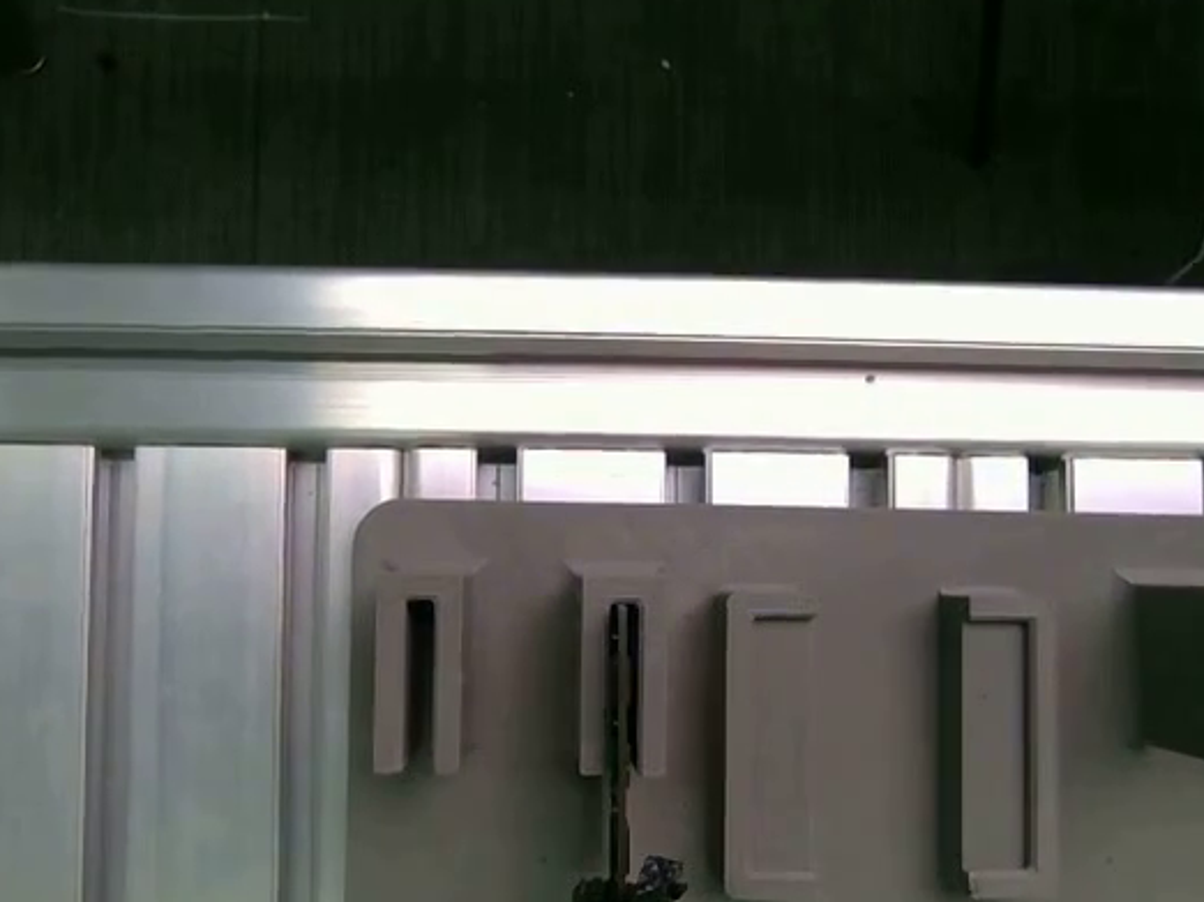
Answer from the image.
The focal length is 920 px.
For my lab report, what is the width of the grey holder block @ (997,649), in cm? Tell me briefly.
Approximately 2.1 centimeters.

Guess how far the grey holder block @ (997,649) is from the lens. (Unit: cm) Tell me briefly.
Maybe 17.9 centimeters.

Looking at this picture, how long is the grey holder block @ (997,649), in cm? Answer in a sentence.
I'd put the grey holder block @ (997,649) at 5.9 centimeters.

